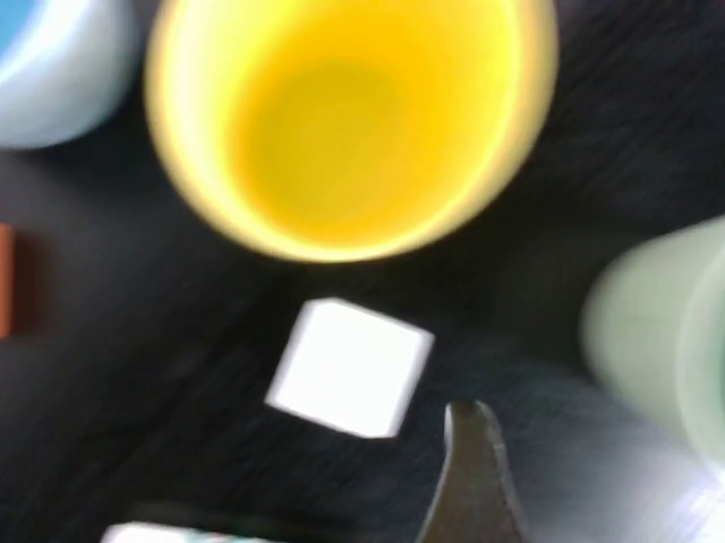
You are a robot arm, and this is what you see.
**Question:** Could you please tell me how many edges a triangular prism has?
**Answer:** Nine edges

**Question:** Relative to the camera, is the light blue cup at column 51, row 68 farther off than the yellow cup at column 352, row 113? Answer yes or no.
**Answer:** no

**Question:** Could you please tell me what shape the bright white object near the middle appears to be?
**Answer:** It appears roughly square.

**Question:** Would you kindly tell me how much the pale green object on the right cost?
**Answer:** I'm sorry, but I can't tell its price from the photo.

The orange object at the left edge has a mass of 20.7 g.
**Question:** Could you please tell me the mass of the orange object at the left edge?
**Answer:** The orange object has a mass of 20.7 g.

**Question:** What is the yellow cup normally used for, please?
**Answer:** Holding drinks

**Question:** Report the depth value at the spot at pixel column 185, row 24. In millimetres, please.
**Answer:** 147

